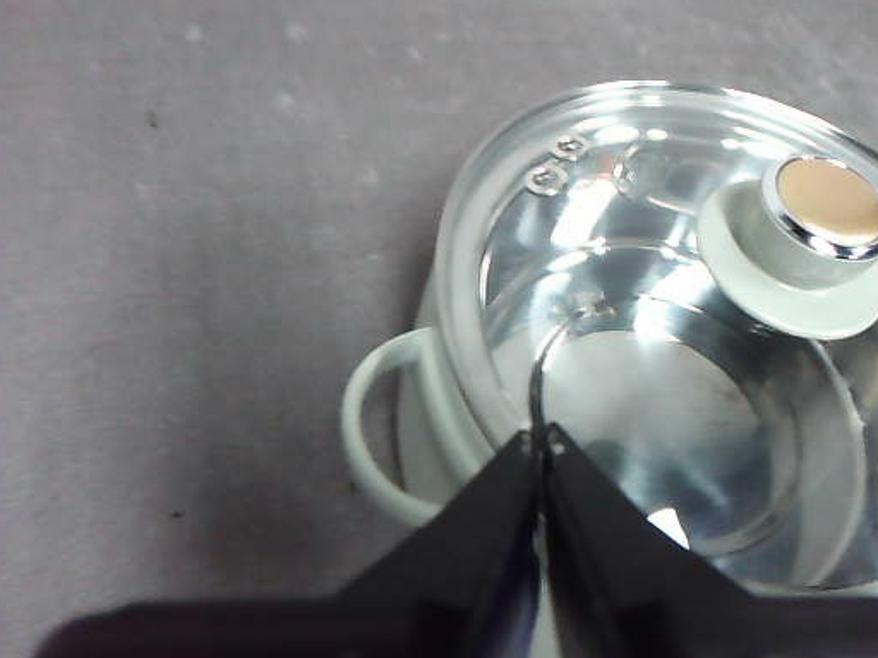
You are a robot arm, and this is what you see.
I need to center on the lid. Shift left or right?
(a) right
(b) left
(a) right
